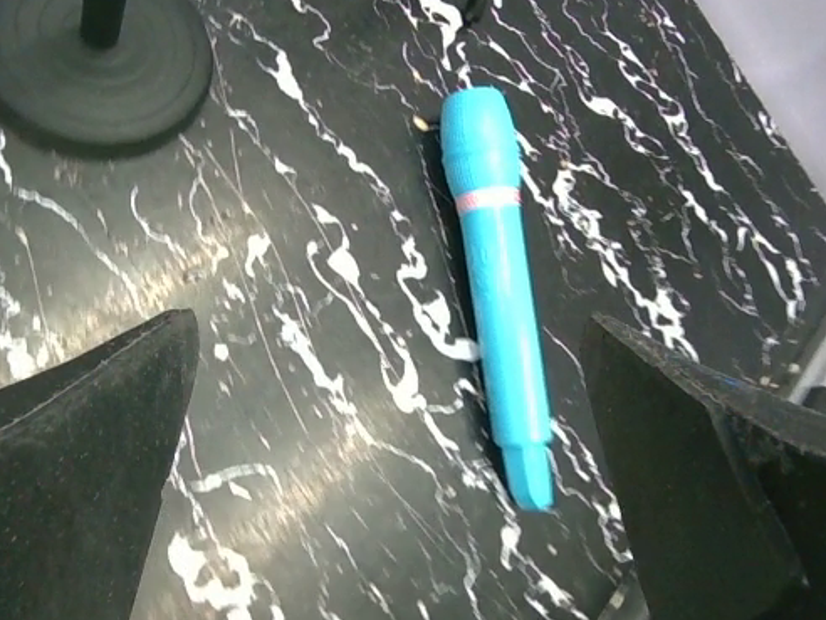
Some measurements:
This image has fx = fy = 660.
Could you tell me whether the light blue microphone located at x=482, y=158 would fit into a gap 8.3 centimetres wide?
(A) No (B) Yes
(B)
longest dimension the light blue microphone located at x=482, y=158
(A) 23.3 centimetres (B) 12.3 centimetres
(A)
